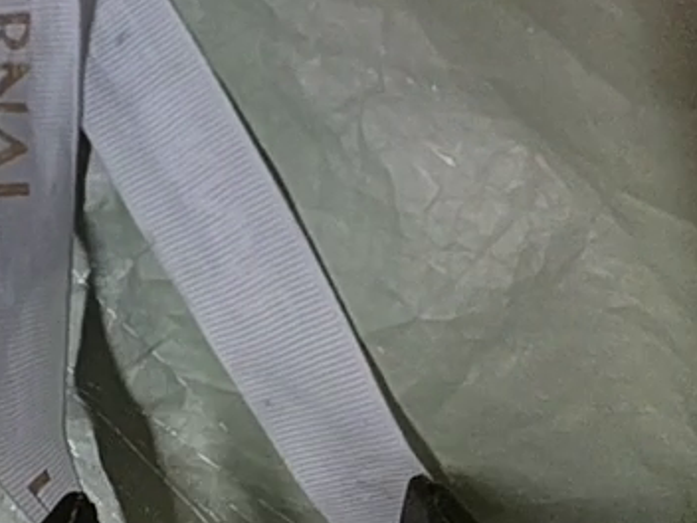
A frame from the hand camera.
Prompt: How far is the spot at <642, 74> from me, looking through this camera?
Response: Its depth is about 8.8 centimetres.

Prompt: Find the distance between the spot at <246, 484> and the camera.
Response: Approximately 11.3 centimetres.

Prompt: Can you measure the spot at <290, 329> to the spot at <531, 430>?
Response: I get 3.9 centimetres.

Prompt: From where this photo was taken, how far away is the spot at <531, 430>?
Response: About 9.6 centimetres from the camera.

Prompt: Is the gap between the camera and the spot at <90, 100> smaller than 6 centimetres? Yes or no?
Response: no

